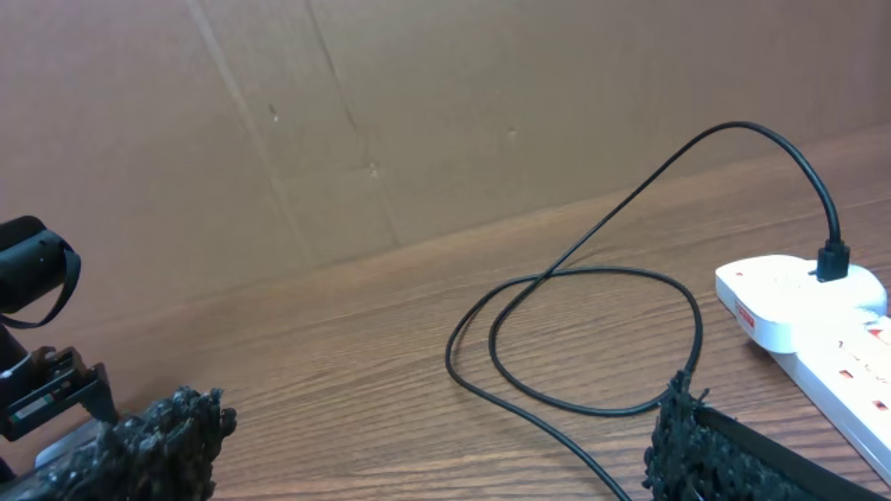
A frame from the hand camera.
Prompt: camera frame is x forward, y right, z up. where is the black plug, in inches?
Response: (10.2, 8.9, -0.2)

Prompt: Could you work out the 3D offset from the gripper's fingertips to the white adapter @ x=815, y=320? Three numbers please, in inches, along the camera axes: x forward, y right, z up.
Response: (6.5, 8.5, -0.3)

